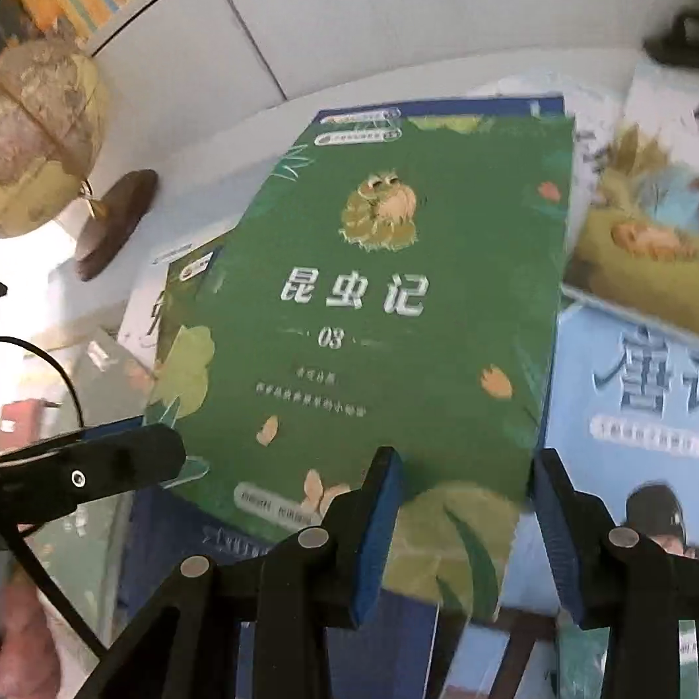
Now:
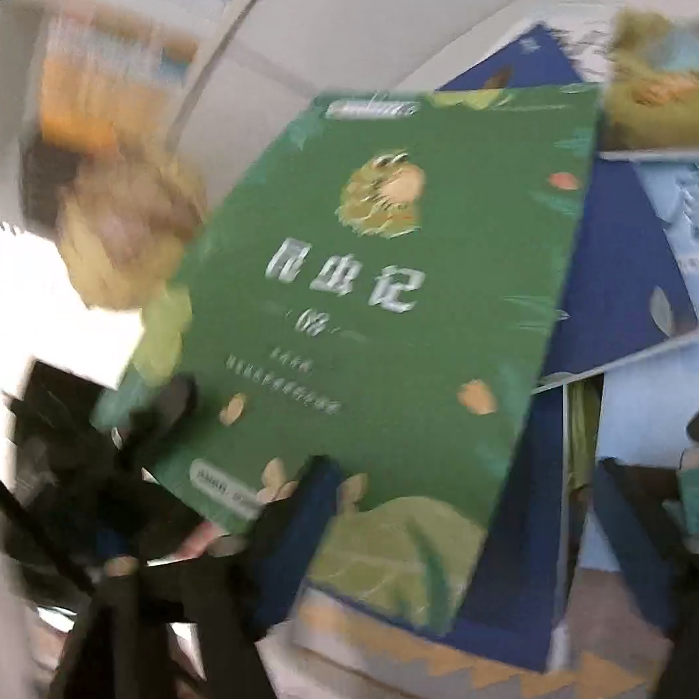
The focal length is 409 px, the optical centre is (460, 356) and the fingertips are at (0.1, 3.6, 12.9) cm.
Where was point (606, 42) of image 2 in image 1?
[598, 152]
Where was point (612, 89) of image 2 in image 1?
[591, 213]
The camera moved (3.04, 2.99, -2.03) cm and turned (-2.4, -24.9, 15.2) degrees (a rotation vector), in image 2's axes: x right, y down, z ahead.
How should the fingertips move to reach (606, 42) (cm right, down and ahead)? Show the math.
In image 1: (598, 152)
Lens distortion: too large to triangulate
Estimated depth: about 16.0 cm
Right of the camera: about 7.8 cm
Down from the camera: about -16.9 cm
From the fingertips = (right, down, depth) - fingertips = (7.8, -16.9, 16.0) - (0.1, 3.6, 12.9) = (7.7, -20.5, 3.1) cm
Between the fingers? no
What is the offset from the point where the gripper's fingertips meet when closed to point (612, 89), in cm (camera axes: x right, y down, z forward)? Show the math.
In image 1: (591, 213)
Lens distortion: too large to triangulate
Estimated depth: about 14.1 cm
Right of the camera: about 6.6 cm
Down from the camera: about -11.7 cm
From the fingertips = (right, down, depth) - fingertips = (6.6, -11.7, 14.1) - (0.1, 3.6, 12.9) = (6.5, -15.3, 1.2) cm
Between the fingers? no
